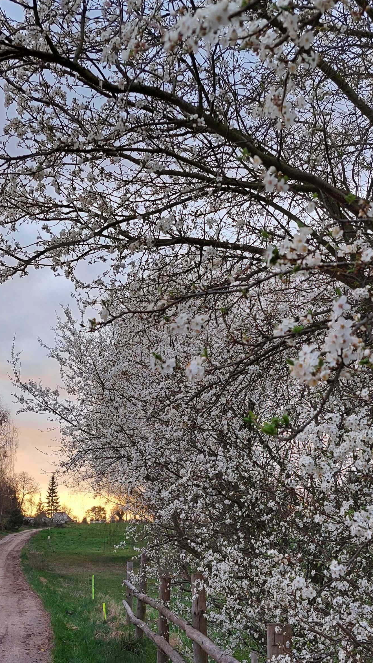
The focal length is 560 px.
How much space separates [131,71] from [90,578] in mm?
17962

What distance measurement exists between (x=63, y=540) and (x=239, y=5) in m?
35.8

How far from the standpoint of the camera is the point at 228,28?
241 centimetres

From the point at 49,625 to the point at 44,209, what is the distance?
935 centimetres

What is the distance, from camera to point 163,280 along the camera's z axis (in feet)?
17.3

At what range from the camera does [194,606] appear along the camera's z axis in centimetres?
583

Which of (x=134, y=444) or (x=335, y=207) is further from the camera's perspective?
(x=134, y=444)

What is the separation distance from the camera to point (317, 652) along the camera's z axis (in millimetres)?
3805

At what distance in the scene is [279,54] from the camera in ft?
7.64

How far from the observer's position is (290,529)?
467 cm

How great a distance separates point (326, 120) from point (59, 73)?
263 centimetres

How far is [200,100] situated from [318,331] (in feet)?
5.34

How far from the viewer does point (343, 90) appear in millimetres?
4568

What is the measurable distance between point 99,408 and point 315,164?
734 cm

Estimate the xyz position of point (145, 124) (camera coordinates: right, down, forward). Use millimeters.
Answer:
(-276, -1326, 3796)

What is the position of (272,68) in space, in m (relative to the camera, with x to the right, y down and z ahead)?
(0.37, -1.14, 2.64)

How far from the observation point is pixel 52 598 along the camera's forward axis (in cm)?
1344

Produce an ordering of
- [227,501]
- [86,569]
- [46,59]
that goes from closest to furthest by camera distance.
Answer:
[46,59] → [227,501] → [86,569]

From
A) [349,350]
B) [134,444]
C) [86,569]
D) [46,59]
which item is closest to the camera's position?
[349,350]

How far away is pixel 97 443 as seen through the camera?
1016 centimetres

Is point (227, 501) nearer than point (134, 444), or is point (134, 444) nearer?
point (227, 501)

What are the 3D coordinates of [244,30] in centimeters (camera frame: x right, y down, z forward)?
(20, -104, 211)

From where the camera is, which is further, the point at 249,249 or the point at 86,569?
the point at 86,569
